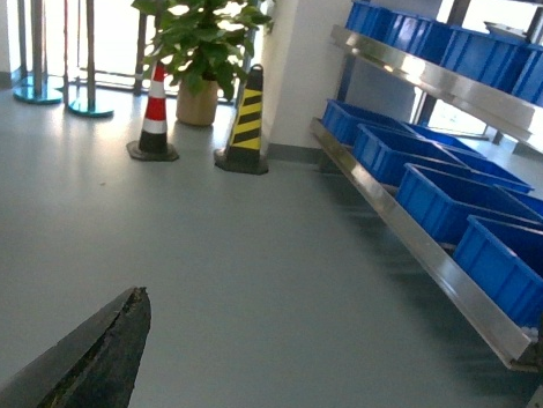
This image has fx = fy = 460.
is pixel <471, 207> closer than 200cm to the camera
yes
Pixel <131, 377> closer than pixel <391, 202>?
yes
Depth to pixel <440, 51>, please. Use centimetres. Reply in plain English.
The depth of pixel <440, 51> is 186cm.
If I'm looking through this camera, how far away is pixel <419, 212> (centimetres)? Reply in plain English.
The camera is separated from pixel <419, 212> by 182cm.
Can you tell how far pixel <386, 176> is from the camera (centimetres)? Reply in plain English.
Pixel <386, 176> has a depth from the camera of 212cm.
